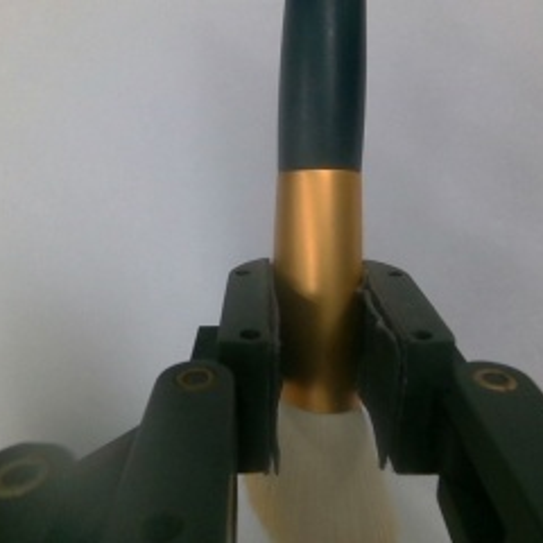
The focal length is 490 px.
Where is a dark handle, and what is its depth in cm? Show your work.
Pixel: (322, 39)
Endpoints: (281, 85), (363, 85)
Apparent size = 363 - 281 = 82 px
Real size ≈ 1.3 cm
Depth = focal length · real size / apparent size = 490 · 1.3 / 82 = 7.8 cm
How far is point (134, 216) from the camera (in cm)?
18.0
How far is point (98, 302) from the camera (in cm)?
17.3
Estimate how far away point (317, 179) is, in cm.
7.8
